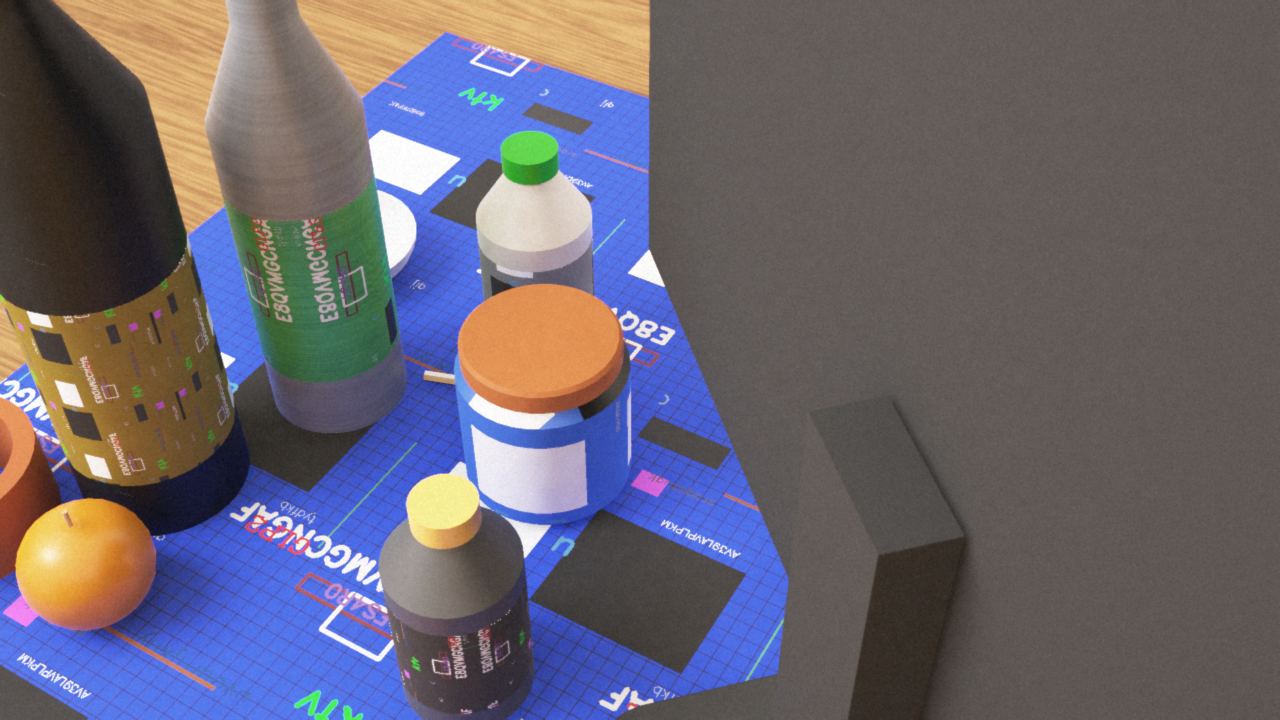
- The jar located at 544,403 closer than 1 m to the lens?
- yes
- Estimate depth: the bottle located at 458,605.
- Estimated at 0.598 m.
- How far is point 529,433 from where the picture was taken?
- The camera is 0.692 m from point 529,433.
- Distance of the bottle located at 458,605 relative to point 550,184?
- Roughly 0.248 m in a straight line.
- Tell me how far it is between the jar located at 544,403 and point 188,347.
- Looks like 0.173 m.
